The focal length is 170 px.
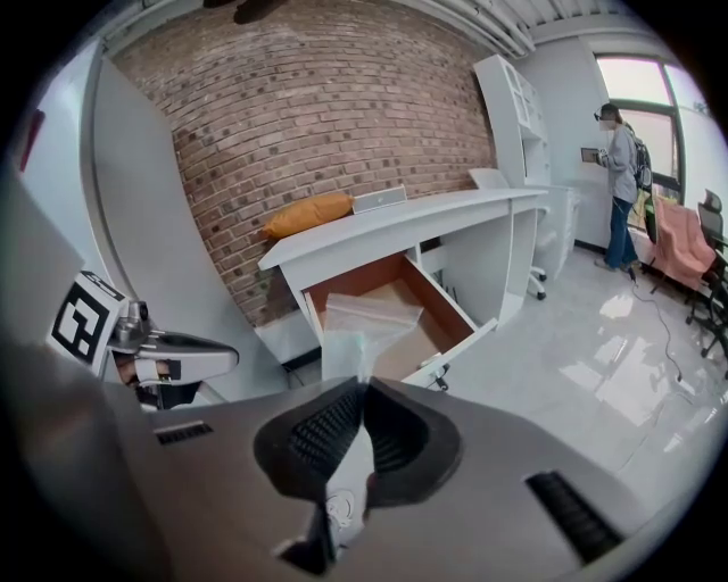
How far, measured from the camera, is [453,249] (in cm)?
90.9

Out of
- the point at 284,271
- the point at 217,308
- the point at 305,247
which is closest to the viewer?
the point at 305,247

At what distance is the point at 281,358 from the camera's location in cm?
95.2

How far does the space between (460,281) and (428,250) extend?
27.3 cm

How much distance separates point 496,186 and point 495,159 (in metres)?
0.496

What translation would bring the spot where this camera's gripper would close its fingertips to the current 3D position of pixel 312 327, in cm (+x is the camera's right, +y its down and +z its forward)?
(-12.4, 2.9, 28.3)

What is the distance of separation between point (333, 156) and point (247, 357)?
1.005m

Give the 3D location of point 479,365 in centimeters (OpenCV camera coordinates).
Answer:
(56.5, 36.4, 73.3)

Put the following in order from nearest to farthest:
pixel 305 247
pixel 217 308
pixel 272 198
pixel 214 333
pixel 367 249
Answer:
pixel 305 247, pixel 367 249, pixel 214 333, pixel 217 308, pixel 272 198

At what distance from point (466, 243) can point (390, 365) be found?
0.767m

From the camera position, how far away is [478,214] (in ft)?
1.541

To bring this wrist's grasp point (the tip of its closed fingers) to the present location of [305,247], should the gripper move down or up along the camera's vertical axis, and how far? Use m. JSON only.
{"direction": "up", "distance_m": 0.132}

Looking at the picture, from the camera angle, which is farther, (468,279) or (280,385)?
(468,279)

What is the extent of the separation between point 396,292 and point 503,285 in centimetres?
62.2

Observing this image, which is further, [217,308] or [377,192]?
[377,192]

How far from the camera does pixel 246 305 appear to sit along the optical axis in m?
0.786

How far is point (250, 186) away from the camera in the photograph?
607 mm

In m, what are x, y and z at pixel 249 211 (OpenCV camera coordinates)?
(-0.540, -0.374, 0.647)

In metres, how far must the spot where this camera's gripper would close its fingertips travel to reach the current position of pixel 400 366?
0.317

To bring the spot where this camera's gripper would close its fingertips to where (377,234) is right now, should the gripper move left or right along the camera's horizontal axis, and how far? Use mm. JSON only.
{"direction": "right", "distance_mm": 28}

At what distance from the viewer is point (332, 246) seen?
0.335 m

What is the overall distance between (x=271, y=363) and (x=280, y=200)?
0.820 metres

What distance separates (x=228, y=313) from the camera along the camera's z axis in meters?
0.590

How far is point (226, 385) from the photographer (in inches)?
14.92

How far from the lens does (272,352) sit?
0.898 meters

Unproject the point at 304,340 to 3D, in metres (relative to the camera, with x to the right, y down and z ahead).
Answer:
(-0.388, 0.290, 0.993)

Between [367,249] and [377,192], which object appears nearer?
[367,249]
